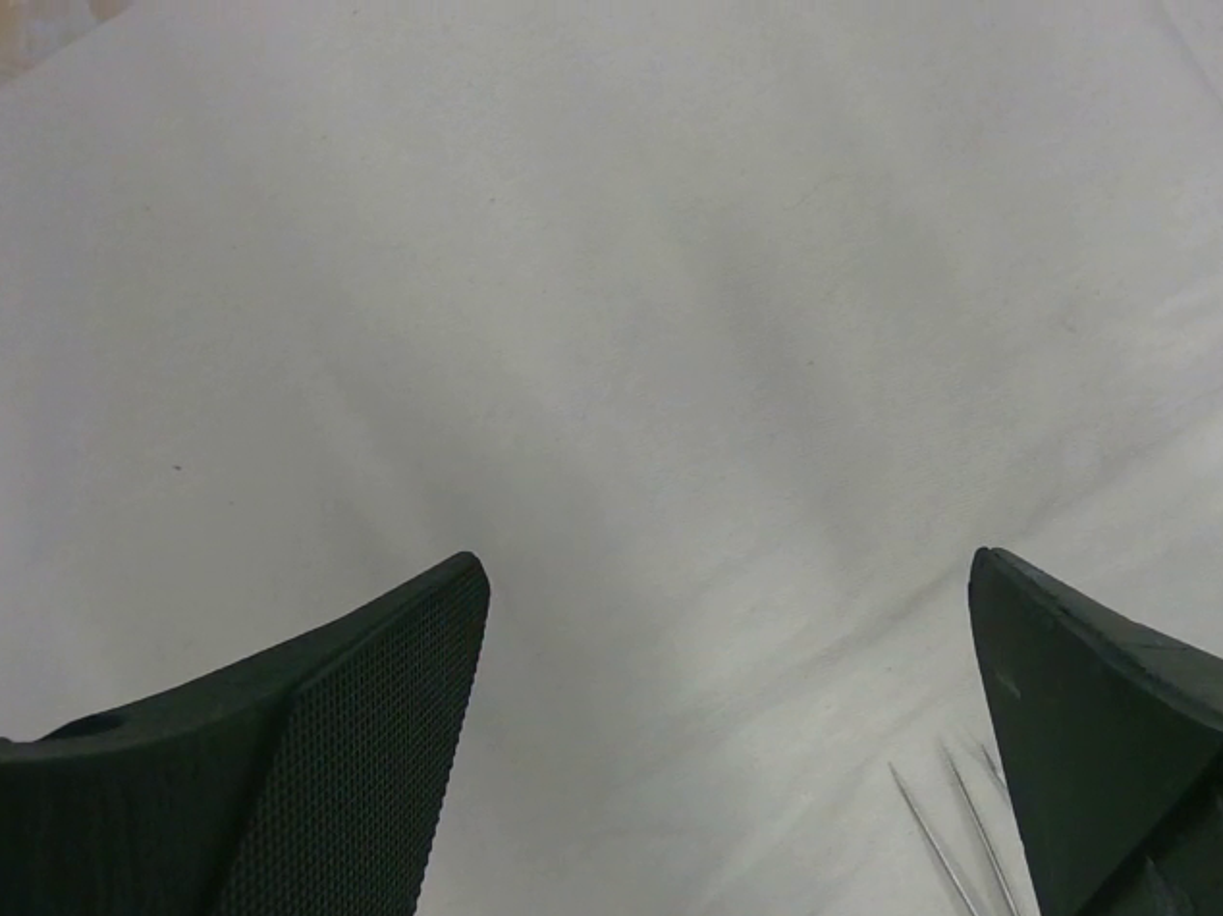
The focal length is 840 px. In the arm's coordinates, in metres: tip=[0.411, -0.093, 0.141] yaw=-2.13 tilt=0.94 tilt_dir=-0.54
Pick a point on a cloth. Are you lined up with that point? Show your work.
Cloth: pixel (716, 307)
Spot straight below the gripper: (739, 548)
Error right in the picture ~ -0.007 m
Error up in the picture ~ 0.076 m
Picture right, in the arm's axes = (cos(yaw), sin(yaw)) = (cos(-2.13), sin(-2.13)) = (-0.531, -0.848)
Picture up, in the arm's axes = (-sin(yaw), cos(yaw)) = (0.848, -0.531)
Move = error right * picture right + error up * picture up = -0.007 * (-0.531, -0.848) + 0.076 * (0.848, -0.531) = (0.068, -0.034) m
Target = tip + move = (0.411, -0.093) + (0.068, -0.034) = (0.479, -0.127) m
Distance to move = sqrt(0.068**2 + (-0.034)**2) = 0.076 m
Lined up (within 0.02 m)? 0.076 >= 0.02, so no
